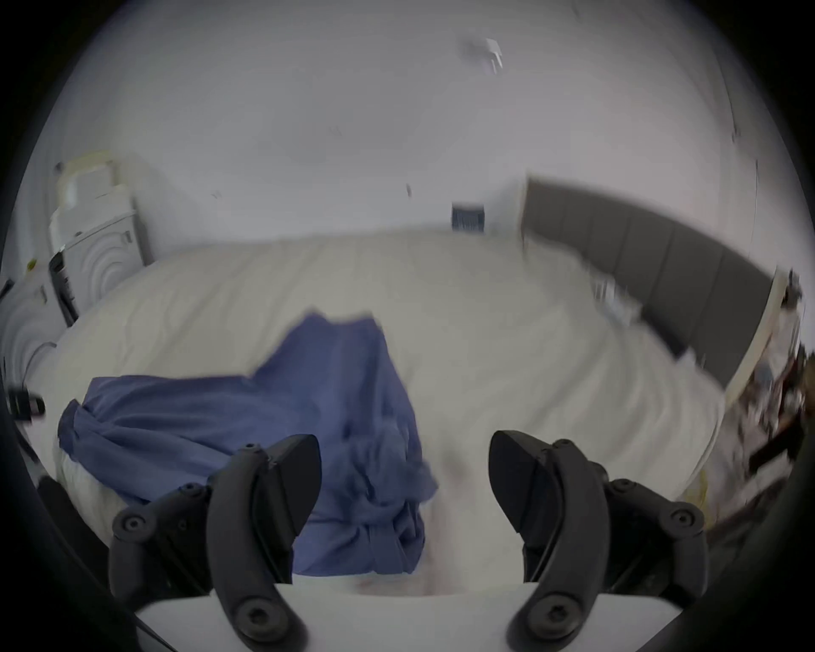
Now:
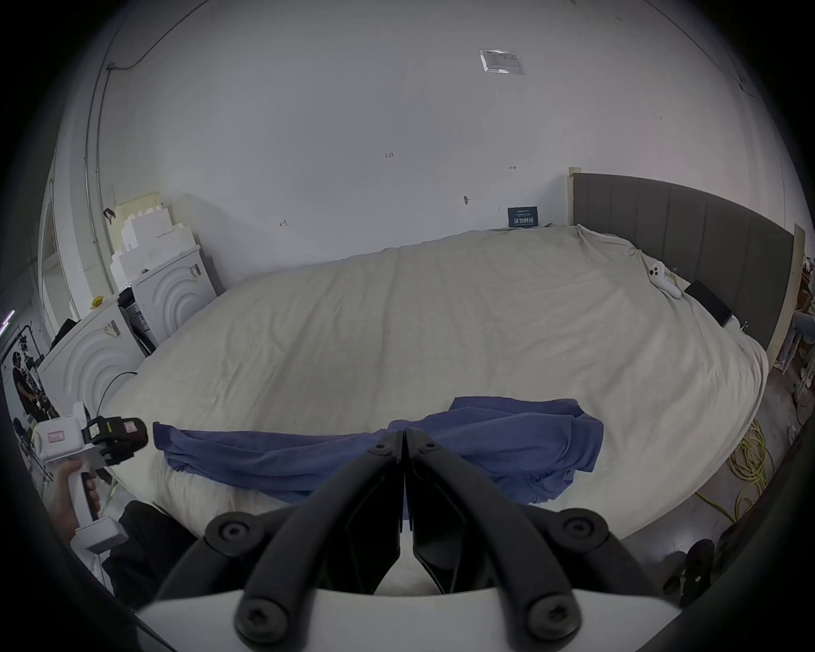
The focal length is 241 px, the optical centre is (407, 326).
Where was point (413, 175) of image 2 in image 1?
[358, 160]
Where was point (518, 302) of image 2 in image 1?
[431, 308]
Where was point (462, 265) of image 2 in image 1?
[383, 261]
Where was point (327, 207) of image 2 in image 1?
[264, 183]
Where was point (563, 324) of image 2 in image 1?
[479, 341]
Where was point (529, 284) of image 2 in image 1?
[451, 289]
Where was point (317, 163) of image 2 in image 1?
[263, 135]
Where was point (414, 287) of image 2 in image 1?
[321, 278]
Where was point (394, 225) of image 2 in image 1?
[329, 210]
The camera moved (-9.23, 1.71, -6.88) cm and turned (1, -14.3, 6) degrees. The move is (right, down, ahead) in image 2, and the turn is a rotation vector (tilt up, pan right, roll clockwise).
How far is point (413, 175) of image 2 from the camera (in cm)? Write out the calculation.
In image 1: (358, 160)
Lens distortion: too large to triangulate
Depth ≈ 104.2 cm
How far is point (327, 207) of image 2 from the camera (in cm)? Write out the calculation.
In image 1: (264, 183)
Lens distortion: too large to triangulate
Depth ≈ 111.9 cm
